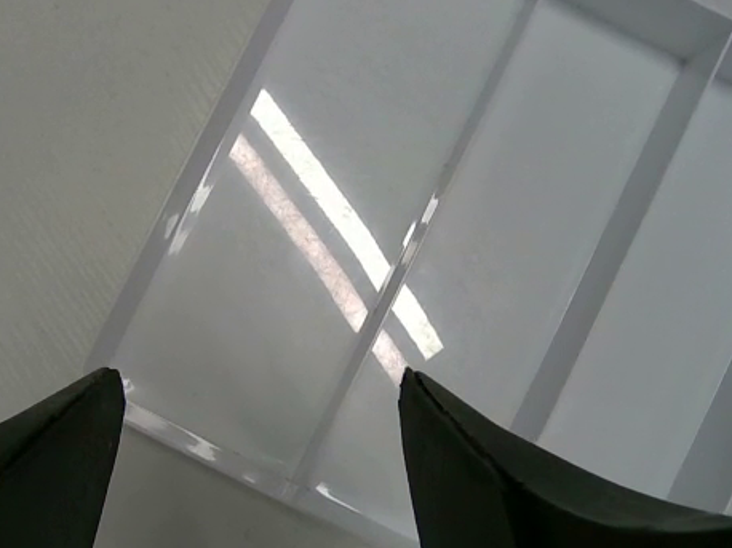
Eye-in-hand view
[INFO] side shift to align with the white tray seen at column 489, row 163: 10.0cm right.
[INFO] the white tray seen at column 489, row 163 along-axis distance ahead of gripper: 15.9cm.
